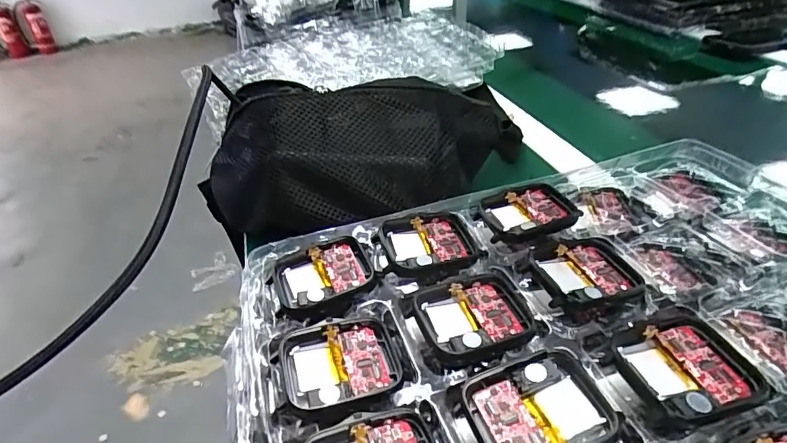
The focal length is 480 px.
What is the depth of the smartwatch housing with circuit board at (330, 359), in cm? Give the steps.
Edge pixels: (275, 381), (400, 355)
Real span ≈ 4.9 cm
Span in the image = √((400 − 275)² + (381 − 355)²) = 128 px
Depth = focal length × real span / span in the image = 480 × 4.9 / 128 = 18.4 cm
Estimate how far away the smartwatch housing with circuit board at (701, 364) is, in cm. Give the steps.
Edge pixels: (651, 319), (721, 419)
Real span ≈ 4.3 cm
Span in the image = √((721 − 651)² + (419 − 319)²) = 122 px
Depth = focal length × real span / span in the image = 480 × 4.3 / 122 = 16.9 cm
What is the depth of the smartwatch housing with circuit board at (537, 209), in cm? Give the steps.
Edge pixels: (490, 240), (582, 212)
Real span ≈ 5.0 cm
Span in the image = √((582 − 490)² + (240 − 212)²) = 96 px
Depth = focal length × real span / span in the image = 480 × 5.0 / 96 = 25.0 cm
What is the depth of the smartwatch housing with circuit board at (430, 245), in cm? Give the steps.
Edge pixels: (382, 249), (476, 241)
Real span ≈ 4.6 cm
Span in the image = √((476 − 382)² + (249 − 241)²) = 94 px
Depth = focal length × real span / span in the image = 480 × 4.6 / 94 = 23.5 cm
